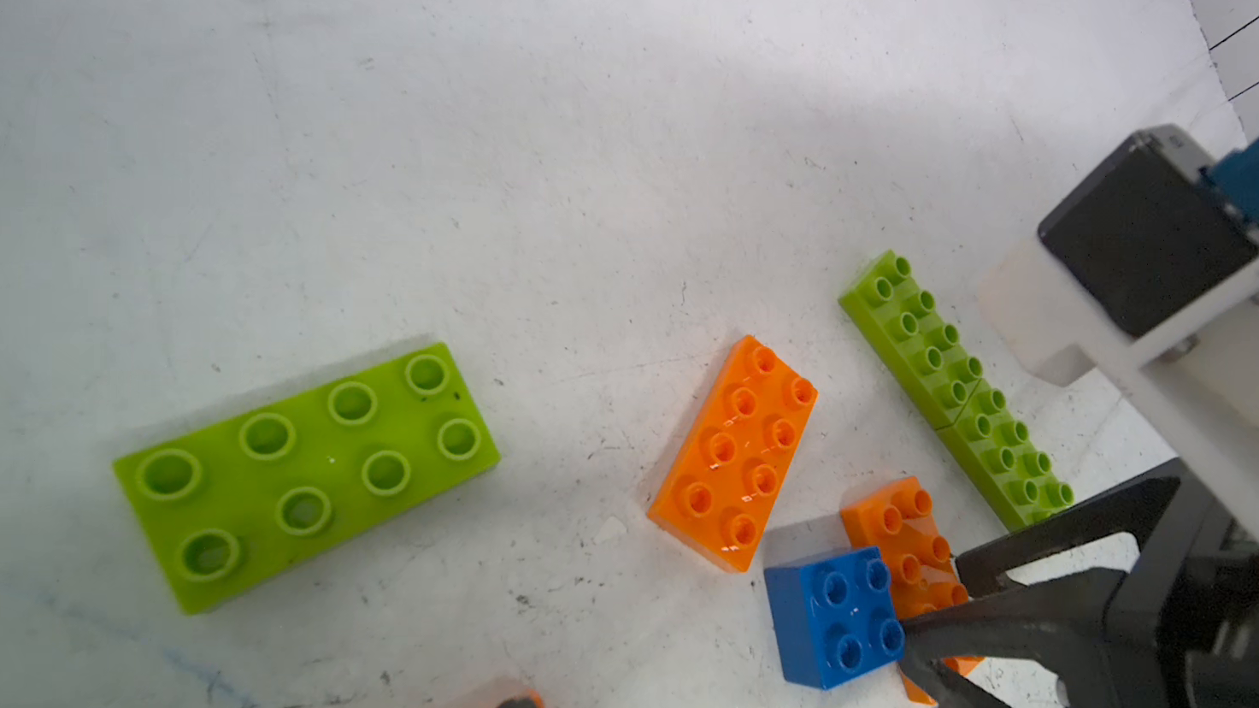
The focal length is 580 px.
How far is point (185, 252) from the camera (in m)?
0.128
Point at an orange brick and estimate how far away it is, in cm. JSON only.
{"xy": [712, 507], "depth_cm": 15.9}
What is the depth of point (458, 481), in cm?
13.4
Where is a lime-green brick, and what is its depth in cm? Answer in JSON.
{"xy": [279, 482], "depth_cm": 11.7}
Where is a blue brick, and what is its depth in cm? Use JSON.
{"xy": [838, 628], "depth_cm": 16.3}
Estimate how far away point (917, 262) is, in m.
0.251
